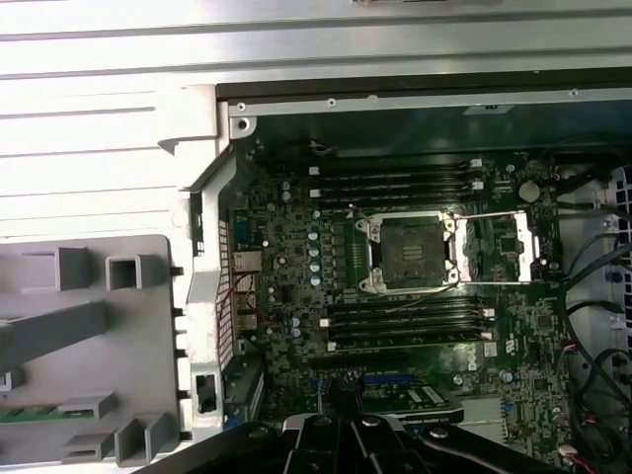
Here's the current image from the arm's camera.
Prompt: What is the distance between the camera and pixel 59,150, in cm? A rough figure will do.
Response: About 38 cm from the camera.

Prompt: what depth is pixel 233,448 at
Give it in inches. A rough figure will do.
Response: It's roughly 4 in from the lens.

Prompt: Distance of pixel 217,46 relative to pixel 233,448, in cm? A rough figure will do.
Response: roughly 39 cm

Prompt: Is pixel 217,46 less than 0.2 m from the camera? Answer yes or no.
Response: no

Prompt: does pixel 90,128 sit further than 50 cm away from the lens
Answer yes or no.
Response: no

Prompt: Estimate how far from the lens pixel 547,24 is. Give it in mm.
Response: Looks like 383 mm.

